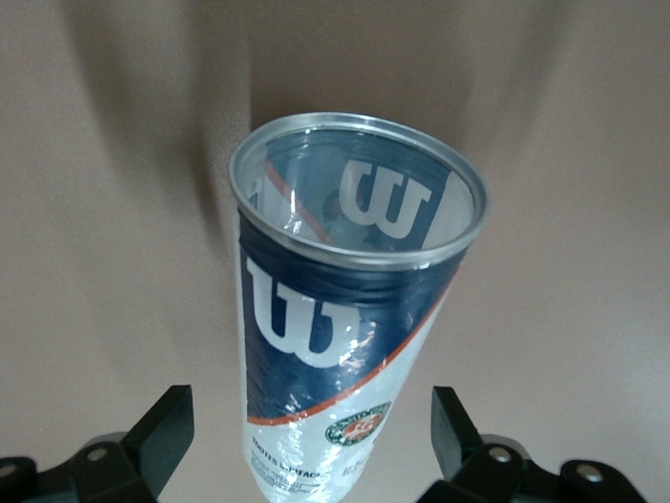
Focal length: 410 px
| the open-topped can at (x=345, y=315) from gripper fingertips | 8 cm. |
